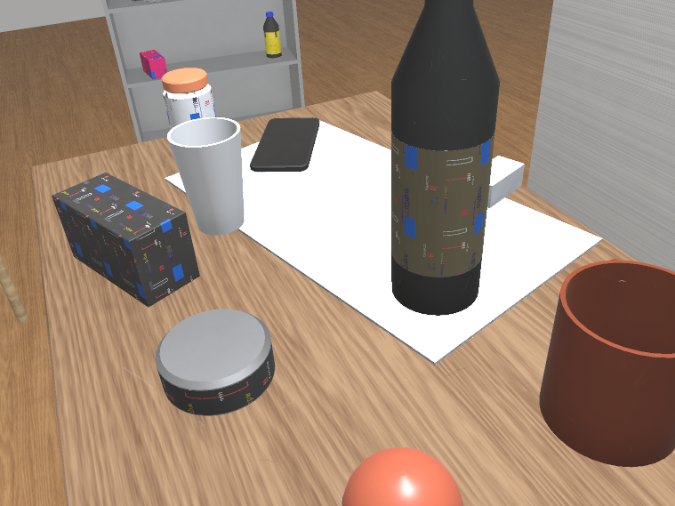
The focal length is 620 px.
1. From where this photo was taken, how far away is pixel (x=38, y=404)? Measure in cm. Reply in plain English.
143.6 centimetres, roughly.
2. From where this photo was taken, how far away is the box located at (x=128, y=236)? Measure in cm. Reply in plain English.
51.1 centimetres, roughly.
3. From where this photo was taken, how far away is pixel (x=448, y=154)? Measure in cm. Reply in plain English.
43.0 centimetres, roughly.
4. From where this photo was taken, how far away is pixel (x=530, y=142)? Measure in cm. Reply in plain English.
243.3 centimetres, roughly.
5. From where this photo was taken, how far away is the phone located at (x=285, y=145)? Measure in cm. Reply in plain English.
78.4 centimetres, roughly.
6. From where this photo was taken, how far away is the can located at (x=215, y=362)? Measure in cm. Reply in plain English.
43.7 centimetres, roughly.
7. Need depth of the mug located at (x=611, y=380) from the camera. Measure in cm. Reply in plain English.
The camera is 35.6 centimetres from the mug located at (x=611, y=380).
